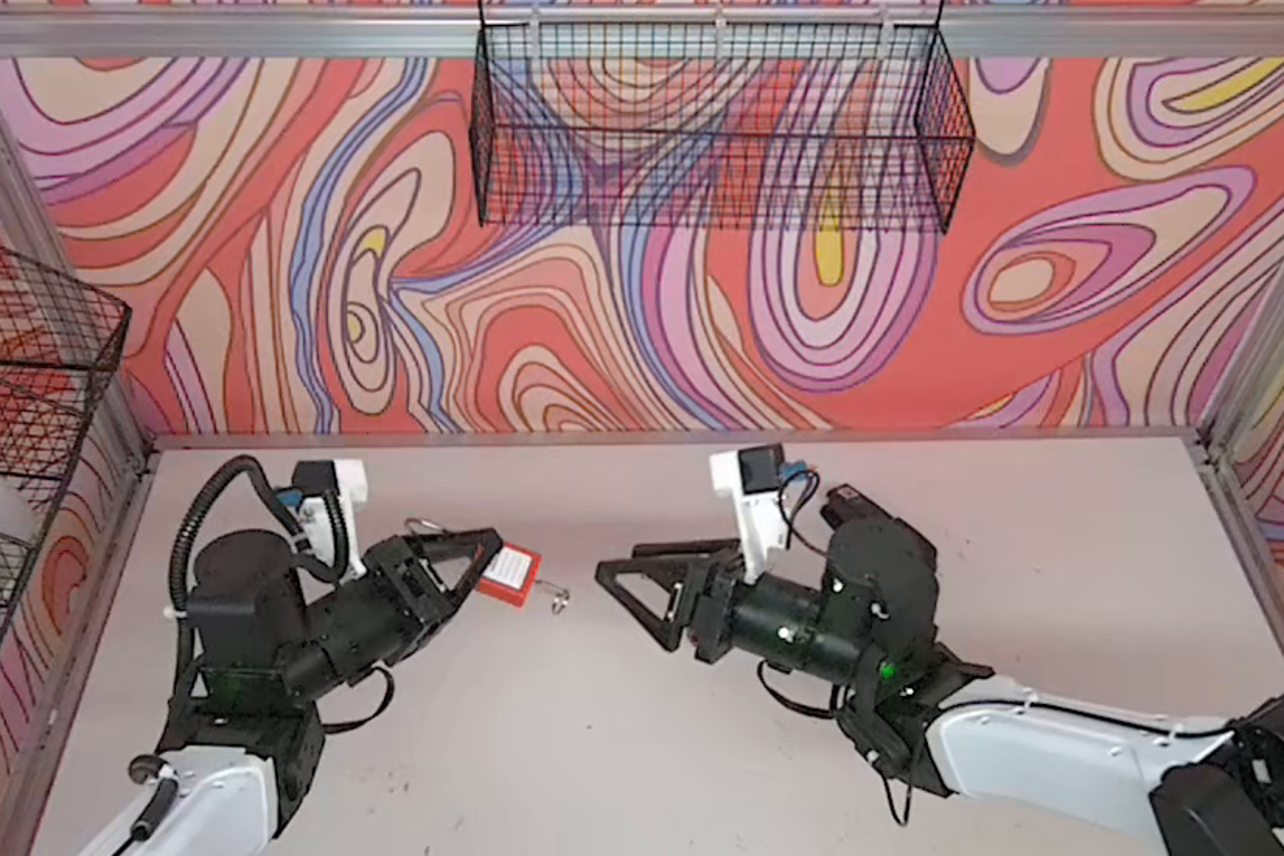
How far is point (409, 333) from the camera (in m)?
1.177
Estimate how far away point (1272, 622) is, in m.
1.103
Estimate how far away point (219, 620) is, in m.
0.641
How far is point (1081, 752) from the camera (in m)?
0.585
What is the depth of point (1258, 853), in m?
0.496
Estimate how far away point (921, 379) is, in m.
1.240
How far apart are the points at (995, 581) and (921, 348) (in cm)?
26.4
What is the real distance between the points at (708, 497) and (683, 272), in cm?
42.9
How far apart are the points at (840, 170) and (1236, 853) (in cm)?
74.7
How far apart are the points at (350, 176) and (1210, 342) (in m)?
0.897
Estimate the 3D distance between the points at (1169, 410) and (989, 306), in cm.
28.1
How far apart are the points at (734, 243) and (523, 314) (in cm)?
22.5
